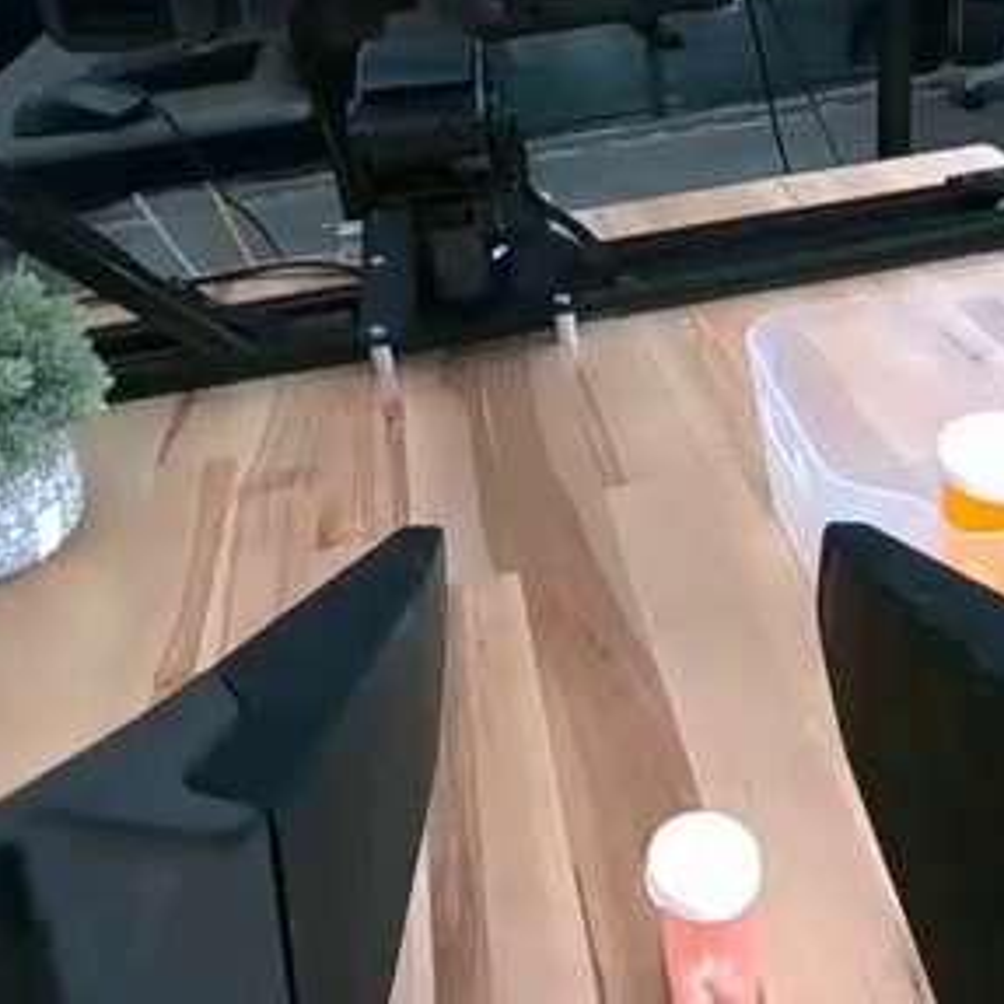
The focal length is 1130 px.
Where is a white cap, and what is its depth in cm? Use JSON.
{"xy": [701, 876], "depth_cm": 26.0}
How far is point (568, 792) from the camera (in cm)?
36.1
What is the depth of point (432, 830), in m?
0.355
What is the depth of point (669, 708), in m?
0.387
